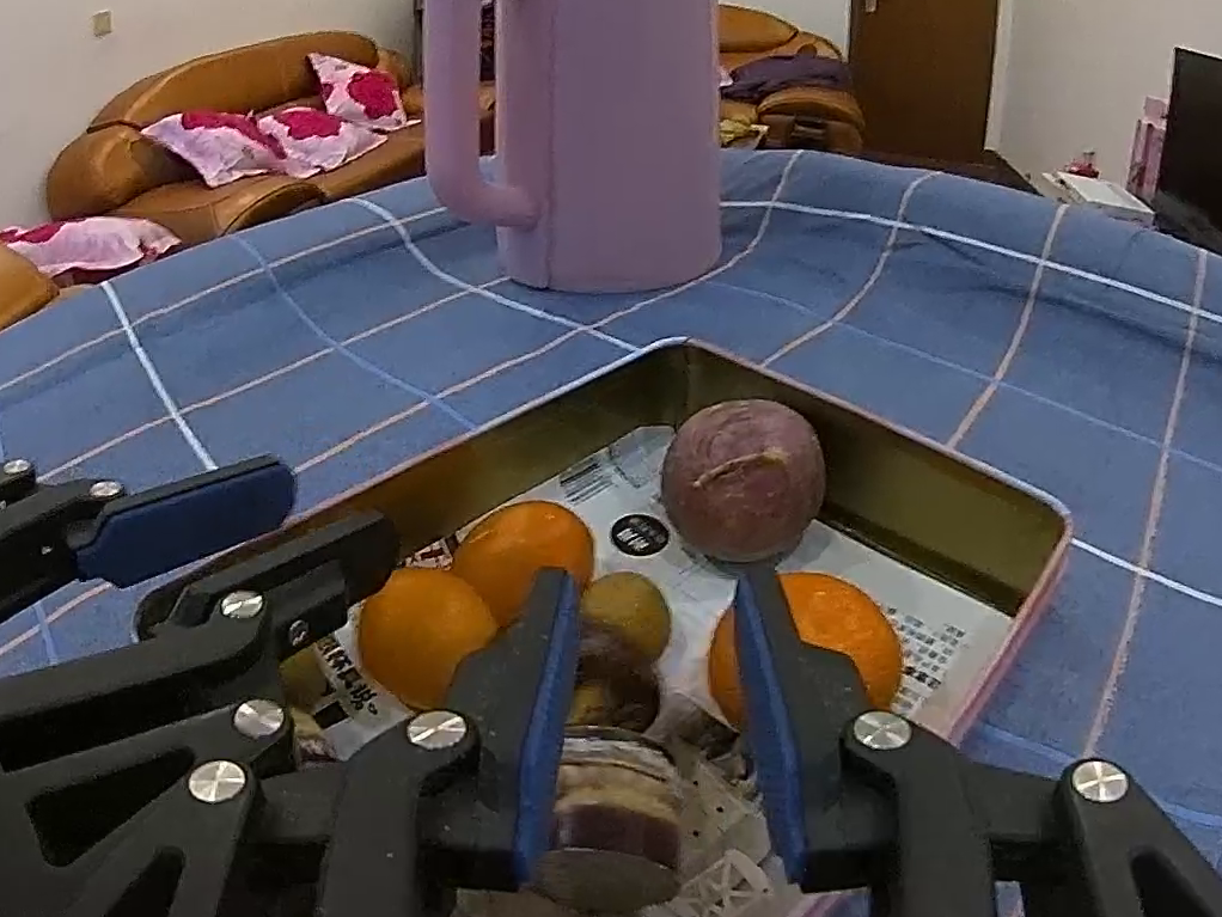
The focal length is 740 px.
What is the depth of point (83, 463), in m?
0.25
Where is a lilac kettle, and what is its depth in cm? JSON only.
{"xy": [604, 193], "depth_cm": 37.9}
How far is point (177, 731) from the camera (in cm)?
7.2
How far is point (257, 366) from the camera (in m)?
0.32
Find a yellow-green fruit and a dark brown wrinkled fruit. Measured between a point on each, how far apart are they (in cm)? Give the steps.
Yellow-green fruit: pixel (624, 603), depth ≈ 17.8 cm
Dark brown wrinkled fruit: pixel (744, 474), depth ≈ 19.6 cm
Gap in the image plane ≈ 4.4 cm
Depth gap = 19.6 - 17.8 = 1.8 cm
Total distance = sqrt(gap in the image plane^2 + depth gap^2) = sqrt(4.4^2 + 1.8^2) = 4.8 cm
